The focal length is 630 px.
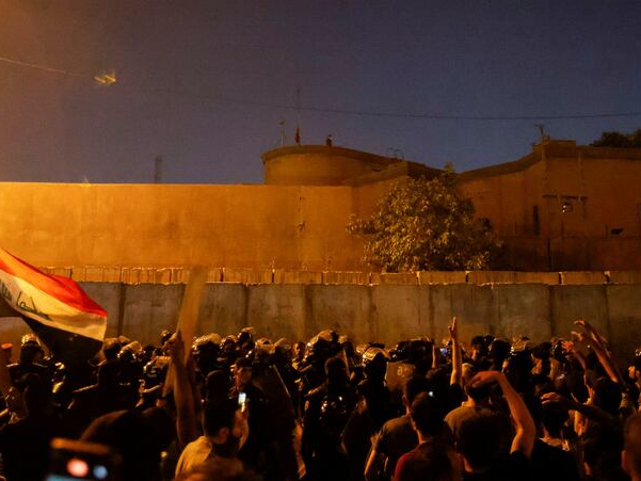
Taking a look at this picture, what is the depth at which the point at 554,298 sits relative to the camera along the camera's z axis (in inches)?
646

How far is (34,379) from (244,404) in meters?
1.39

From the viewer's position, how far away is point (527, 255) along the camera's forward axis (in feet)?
91.6

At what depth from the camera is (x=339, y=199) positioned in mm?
30459

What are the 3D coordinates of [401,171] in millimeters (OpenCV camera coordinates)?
(3796, -3245, 29296)

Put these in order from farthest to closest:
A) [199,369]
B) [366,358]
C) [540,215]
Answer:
[540,215]
[366,358]
[199,369]

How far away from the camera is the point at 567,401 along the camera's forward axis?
12.0ft

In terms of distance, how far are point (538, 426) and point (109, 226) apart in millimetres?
27908

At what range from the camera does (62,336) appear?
19.3 feet

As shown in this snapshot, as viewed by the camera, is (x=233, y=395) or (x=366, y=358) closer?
(x=233, y=395)

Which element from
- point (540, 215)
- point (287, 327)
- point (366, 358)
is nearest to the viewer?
point (366, 358)

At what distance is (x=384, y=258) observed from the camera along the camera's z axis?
2677 centimetres

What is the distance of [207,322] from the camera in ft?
53.6

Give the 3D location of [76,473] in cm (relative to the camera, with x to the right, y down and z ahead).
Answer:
(-100, 95, 266)

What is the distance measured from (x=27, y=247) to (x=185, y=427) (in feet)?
94.5

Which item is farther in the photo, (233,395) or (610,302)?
(610,302)

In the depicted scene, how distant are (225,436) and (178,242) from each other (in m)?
27.2

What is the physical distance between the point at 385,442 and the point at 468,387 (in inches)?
29.6

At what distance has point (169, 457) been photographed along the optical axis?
425 cm

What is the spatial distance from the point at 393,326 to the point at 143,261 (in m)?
17.0

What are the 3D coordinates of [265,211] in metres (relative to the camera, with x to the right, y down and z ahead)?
(-2.62, -1.37, 30.21)

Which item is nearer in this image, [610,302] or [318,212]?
[610,302]

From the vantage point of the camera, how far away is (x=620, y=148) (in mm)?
30261
